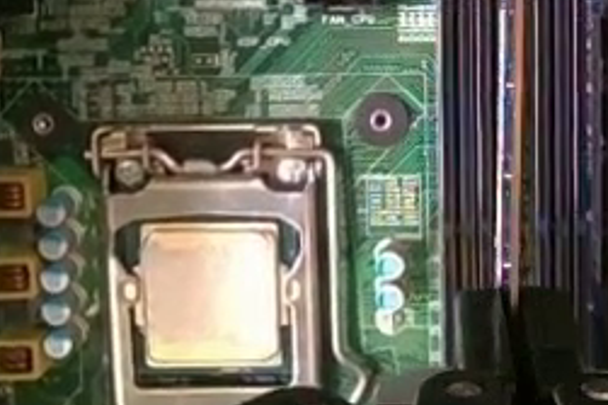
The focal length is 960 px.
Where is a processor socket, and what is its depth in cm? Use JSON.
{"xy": [209, 306], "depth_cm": 21.1}
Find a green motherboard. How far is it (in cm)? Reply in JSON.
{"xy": [90, 168], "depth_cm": 21.1}
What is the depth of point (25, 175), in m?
0.206
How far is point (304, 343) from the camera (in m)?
0.213
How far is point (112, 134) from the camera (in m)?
0.208
